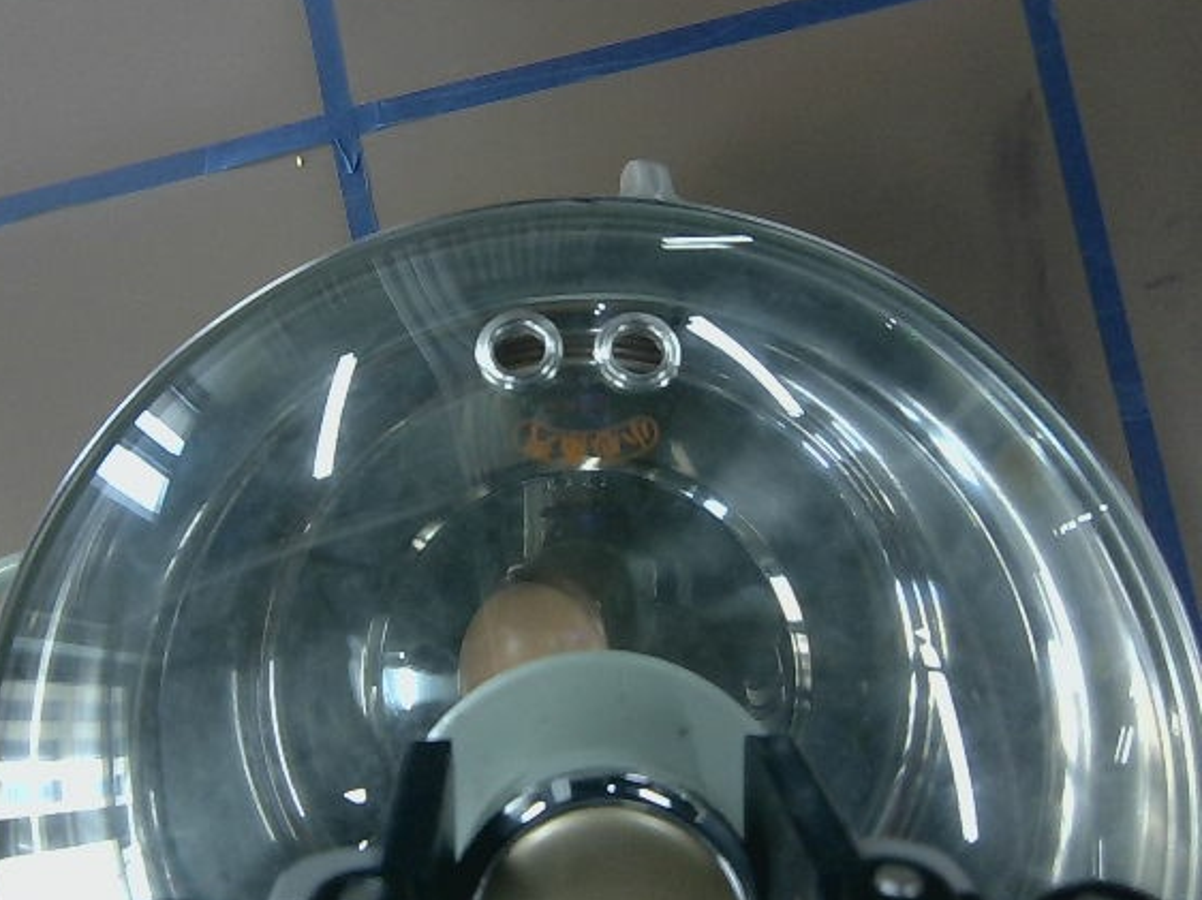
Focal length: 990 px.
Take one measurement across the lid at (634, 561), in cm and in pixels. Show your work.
Actual span ≈ 22.2 cm
Edge pixels: (21, 576), (1154, 550)
Span in the image = √((1154 - 21)² + (576 - 550)²) = 1133 px
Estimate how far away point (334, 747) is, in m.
0.27
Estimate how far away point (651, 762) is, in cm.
15.6
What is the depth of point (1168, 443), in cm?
33.0
